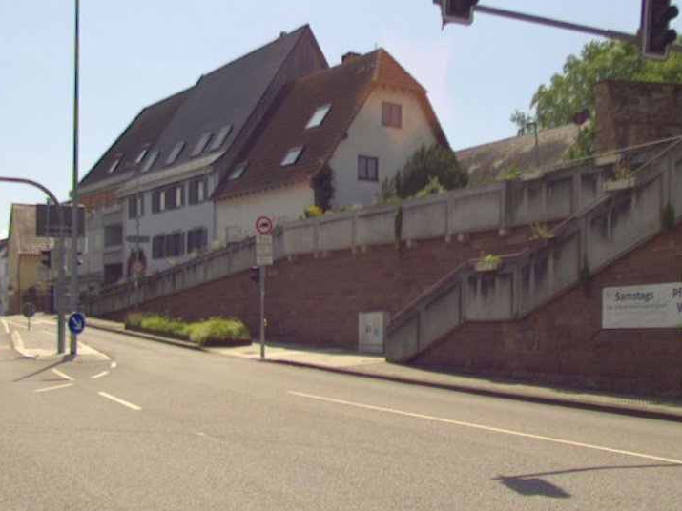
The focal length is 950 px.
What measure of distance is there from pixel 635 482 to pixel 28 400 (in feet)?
37.1

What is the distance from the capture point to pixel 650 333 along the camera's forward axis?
1821 centimetres

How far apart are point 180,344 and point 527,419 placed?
25.1 m

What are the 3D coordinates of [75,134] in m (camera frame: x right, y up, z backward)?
(-7.42, 3.26, -26.49)

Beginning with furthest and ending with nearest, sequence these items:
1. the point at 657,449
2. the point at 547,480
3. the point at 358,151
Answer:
the point at 358,151 > the point at 657,449 > the point at 547,480

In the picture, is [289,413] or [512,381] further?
[512,381]

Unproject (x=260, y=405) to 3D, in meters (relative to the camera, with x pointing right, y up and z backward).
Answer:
(-1.31, -2.39, -15.38)

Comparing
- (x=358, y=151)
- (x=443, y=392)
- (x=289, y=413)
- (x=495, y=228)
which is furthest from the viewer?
(x=358, y=151)

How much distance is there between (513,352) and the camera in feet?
71.5

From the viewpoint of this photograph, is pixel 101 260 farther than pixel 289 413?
Yes

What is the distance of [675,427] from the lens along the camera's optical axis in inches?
567

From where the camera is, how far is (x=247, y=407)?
14981 mm

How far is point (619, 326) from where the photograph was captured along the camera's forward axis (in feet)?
62.0

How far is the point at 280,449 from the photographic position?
10.3 metres

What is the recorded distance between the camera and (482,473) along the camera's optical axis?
875 cm

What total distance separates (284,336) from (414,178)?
8.85 meters

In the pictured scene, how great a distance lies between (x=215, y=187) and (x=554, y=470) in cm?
4513

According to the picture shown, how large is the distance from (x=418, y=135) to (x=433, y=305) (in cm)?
2489

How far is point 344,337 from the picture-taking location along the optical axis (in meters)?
33.5

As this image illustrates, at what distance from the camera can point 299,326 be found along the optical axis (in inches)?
1421

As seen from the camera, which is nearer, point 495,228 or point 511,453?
point 511,453

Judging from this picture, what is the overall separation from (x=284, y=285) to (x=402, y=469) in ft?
93.2

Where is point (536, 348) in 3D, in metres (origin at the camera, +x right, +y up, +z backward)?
(4.29, -2.02, -21.13)
